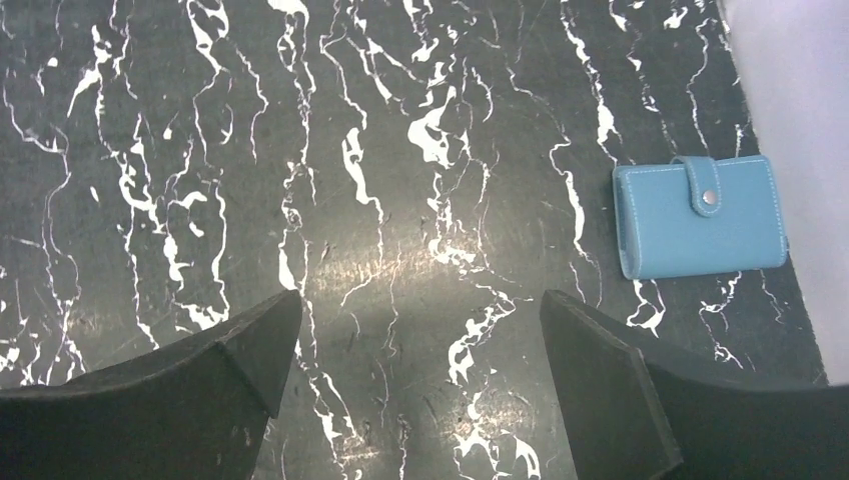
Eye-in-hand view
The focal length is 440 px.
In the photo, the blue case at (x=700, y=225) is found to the right of the gripper.
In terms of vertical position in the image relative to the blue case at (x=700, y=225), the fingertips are further down.
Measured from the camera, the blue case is 28 cm away.
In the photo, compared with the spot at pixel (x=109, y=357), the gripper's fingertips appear higher.
